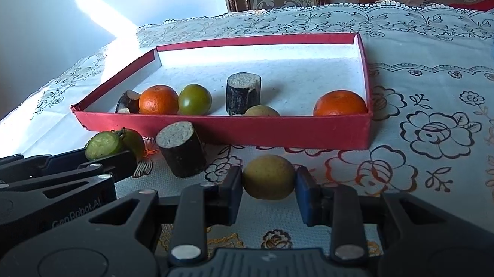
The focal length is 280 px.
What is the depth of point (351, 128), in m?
0.196
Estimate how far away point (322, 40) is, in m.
0.353
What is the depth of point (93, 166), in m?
0.136
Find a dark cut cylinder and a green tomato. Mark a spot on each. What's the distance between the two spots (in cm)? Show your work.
Dark cut cylinder: at (179, 143), depth ≈ 19.7 cm
Green tomato: at (194, 98), depth ≈ 26.6 cm
Difference in the image plane ≈ 3.6 cm
Depth difference = 26.6 − 19.7 = 6.9 cm
Distance = √(difference in the image plane² + depth difference²) = √(3.6² + 6.9²) = 7.8 cm
